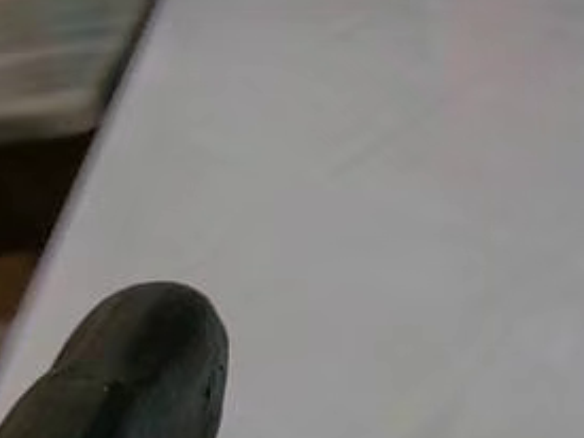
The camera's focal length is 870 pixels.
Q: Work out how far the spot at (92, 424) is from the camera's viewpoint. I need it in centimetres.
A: about 7.3 centimetres
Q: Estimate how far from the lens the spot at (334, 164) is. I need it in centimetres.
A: about 34.9 centimetres
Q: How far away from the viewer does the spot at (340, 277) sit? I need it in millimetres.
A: about 271 millimetres
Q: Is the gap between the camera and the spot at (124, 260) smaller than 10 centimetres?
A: no
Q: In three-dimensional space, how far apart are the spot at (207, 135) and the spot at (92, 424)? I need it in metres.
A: about 0.326 metres
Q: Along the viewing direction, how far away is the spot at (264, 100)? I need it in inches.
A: about 16.7 inches
